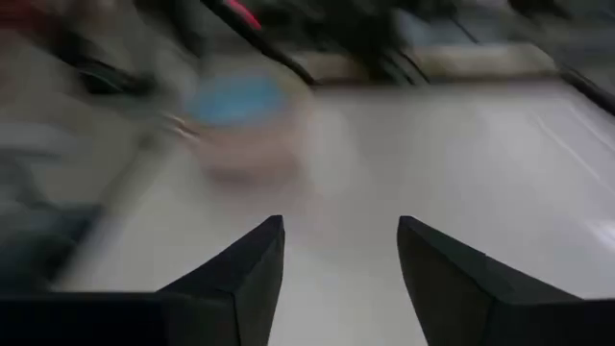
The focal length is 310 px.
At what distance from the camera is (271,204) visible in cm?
37.7

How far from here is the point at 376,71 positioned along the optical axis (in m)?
0.602

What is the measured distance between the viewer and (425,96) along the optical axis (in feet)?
1.834

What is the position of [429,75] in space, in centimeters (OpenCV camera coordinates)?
(23.7, -19.7, 61.8)

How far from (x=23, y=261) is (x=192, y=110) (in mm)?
230

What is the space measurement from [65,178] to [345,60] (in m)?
0.497

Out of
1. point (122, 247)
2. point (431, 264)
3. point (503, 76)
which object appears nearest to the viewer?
point (431, 264)

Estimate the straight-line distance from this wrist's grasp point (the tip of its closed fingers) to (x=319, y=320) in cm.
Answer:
19.3

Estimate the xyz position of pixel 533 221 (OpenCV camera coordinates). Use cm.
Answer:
(24.5, 5.0, 33.9)

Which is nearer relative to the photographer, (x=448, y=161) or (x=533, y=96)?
(x=448, y=161)

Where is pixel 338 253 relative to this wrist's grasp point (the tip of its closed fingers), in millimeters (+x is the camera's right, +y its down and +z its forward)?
(20, 61, 212)

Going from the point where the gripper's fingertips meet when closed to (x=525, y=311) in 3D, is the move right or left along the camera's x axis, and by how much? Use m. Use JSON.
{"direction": "right", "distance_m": 0.025}

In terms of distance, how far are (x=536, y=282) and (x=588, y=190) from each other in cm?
41.6

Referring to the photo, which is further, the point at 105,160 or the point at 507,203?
the point at 105,160

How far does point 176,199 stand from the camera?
0.391m

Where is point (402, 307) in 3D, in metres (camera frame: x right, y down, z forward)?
(0.082, 0.116, 0.275)

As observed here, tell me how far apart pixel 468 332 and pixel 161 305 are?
0.063 m

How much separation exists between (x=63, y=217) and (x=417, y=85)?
58.6cm

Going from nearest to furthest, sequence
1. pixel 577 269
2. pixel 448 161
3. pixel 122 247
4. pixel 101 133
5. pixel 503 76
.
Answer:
pixel 577 269, pixel 122 247, pixel 448 161, pixel 101 133, pixel 503 76

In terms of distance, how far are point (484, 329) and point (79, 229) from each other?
1.360 ft

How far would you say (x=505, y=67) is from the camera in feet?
1.999

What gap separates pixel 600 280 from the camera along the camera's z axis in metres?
0.285

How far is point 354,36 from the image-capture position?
563mm

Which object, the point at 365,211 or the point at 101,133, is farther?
the point at 101,133

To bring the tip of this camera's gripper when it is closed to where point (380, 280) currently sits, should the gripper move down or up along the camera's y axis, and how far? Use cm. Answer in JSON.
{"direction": "down", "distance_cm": 8.0}

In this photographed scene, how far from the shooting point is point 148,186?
410 millimetres

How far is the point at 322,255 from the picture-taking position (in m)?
0.320
